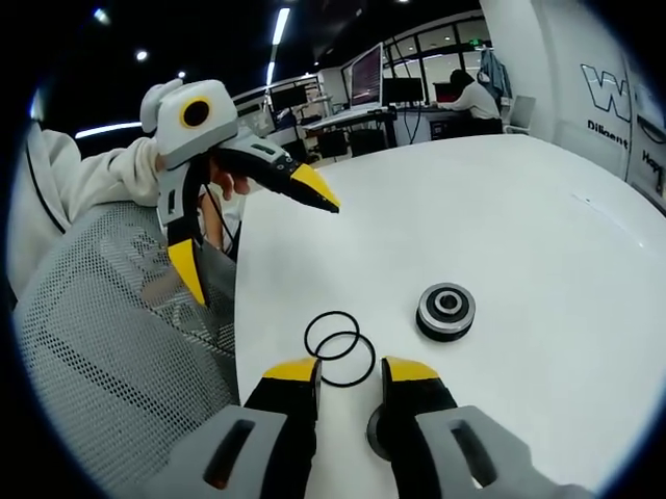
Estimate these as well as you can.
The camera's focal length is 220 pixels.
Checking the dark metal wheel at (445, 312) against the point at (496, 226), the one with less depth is the dark metal wheel at (445, 312).
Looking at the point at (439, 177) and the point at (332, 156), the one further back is the point at (332, 156).
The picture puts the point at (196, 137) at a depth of 13.4 cm.
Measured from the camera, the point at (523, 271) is 15.8 cm away.
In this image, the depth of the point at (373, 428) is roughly 8.8 cm.
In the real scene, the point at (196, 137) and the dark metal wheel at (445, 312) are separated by 23.4 cm, point to point.
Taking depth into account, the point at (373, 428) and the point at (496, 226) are 24.6 cm apart.
